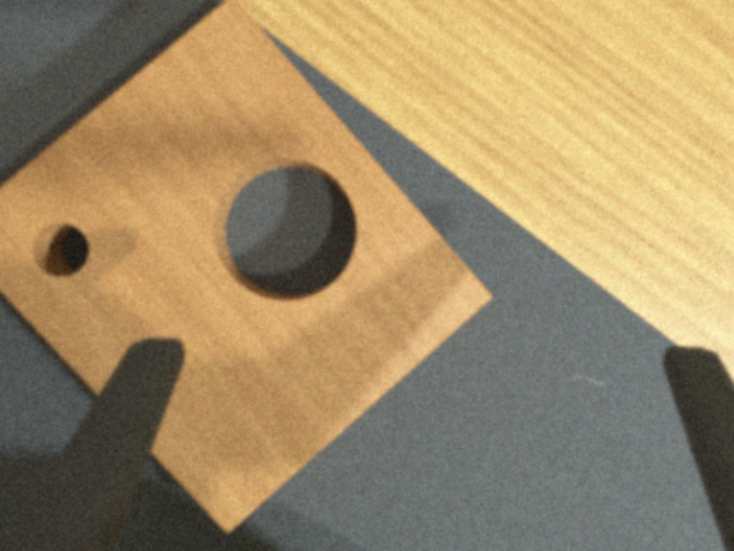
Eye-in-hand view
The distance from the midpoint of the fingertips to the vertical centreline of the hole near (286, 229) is 2.9 cm.
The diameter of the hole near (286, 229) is 2.9 cm.
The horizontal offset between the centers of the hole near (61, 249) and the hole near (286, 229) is 4.4 cm.
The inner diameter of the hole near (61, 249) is 1.1 cm.
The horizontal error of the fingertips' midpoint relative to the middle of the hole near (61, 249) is 6.8 cm.
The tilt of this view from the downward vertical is 3°.
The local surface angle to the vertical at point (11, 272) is 90°.
